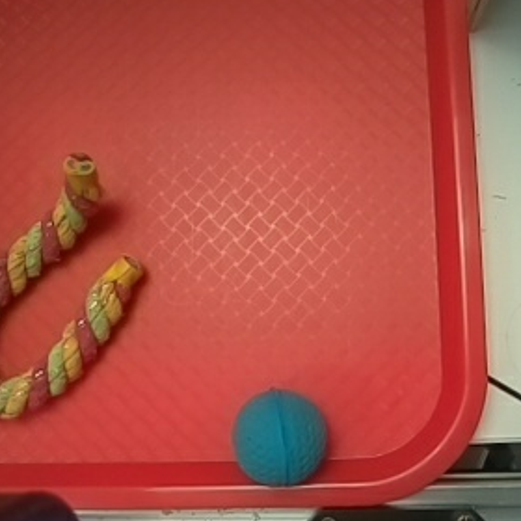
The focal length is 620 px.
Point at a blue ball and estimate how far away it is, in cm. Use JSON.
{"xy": [283, 438], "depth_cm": 25.1}
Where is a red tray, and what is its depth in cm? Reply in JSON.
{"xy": [298, 41], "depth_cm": 30.5}
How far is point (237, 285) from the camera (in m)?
0.293
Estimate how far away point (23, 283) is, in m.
0.287
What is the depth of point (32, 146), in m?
0.304
